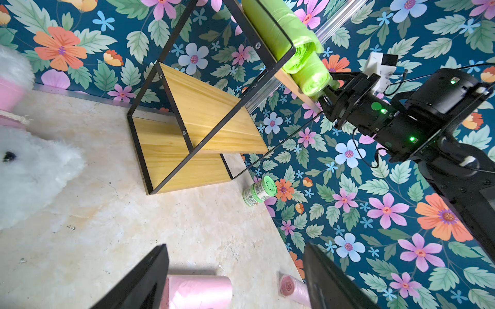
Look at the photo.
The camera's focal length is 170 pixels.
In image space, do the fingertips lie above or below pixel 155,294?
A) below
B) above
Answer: B) above
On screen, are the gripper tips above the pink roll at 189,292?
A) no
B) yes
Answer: B) yes
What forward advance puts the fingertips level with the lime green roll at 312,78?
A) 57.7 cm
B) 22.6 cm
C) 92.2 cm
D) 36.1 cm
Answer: B) 22.6 cm
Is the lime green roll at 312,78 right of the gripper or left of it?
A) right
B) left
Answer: A) right
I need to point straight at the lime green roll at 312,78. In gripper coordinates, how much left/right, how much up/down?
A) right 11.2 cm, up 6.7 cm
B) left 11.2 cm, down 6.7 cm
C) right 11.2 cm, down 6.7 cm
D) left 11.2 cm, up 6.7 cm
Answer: A) right 11.2 cm, up 6.7 cm
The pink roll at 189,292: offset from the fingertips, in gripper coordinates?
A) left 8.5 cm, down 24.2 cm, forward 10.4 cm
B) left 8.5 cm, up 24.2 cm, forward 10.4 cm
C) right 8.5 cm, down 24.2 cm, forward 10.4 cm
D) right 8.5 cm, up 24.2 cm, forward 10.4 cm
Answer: A) left 8.5 cm, down 24.2 cm, forward 10.4 cm
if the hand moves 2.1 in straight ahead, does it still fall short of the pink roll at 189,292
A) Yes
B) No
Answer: A) Yes
